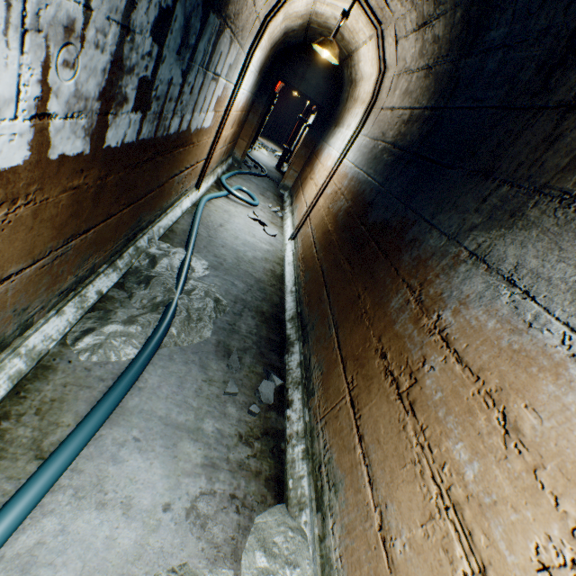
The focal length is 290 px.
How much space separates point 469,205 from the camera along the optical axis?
4.87ft

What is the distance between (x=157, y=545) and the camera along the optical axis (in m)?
1.24

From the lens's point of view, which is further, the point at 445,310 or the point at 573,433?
the point at 445,310

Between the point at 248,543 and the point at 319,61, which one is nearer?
the point at 248,543

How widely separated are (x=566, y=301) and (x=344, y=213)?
237 cm

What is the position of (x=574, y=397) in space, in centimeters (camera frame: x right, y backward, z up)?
(80, -80, -30)

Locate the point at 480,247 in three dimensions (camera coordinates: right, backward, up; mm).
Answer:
(874, -1310, 186)

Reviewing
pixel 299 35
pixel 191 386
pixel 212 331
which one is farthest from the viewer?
pixel 299 35

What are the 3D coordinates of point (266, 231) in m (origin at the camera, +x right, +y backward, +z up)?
(-0.35, -4.80, 0.94)

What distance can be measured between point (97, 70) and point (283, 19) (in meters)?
4.28

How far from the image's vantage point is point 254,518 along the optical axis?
1.51m

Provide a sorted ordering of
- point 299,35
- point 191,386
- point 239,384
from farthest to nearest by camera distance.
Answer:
1. point 299,35
2. point 239,384
3. point 191,386

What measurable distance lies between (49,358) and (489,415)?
209cm

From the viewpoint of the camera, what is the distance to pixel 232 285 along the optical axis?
3.09m

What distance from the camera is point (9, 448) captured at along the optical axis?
4.06ft

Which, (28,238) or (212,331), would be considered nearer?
(28,238)

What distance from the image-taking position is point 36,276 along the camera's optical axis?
52.1 inches

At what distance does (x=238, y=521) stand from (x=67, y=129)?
1906mm

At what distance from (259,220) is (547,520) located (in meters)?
4.73

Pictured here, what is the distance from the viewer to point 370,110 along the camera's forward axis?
149 inches

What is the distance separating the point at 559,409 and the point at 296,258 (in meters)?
3.41

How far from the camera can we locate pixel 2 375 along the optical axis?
1.34m

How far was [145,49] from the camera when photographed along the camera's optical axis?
1.32 meters
